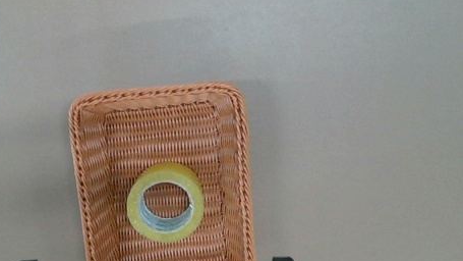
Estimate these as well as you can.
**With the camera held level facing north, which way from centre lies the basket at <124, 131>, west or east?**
west

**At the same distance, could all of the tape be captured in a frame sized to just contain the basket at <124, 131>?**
yes

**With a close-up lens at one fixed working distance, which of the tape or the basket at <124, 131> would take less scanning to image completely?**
the tape

